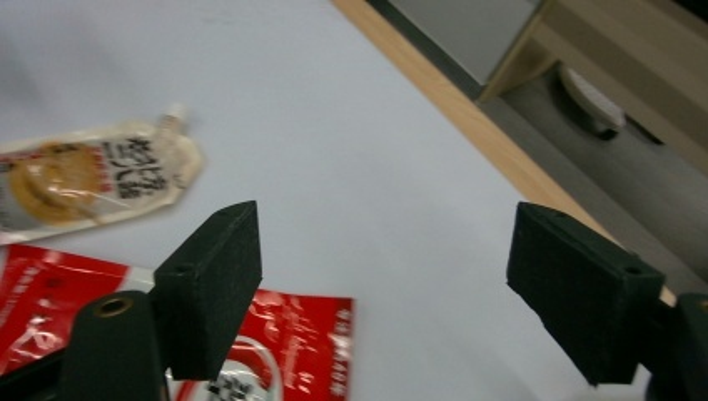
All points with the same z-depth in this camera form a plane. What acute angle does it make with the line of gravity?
53°
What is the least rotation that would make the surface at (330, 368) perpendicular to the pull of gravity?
13°
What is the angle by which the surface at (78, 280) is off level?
18°
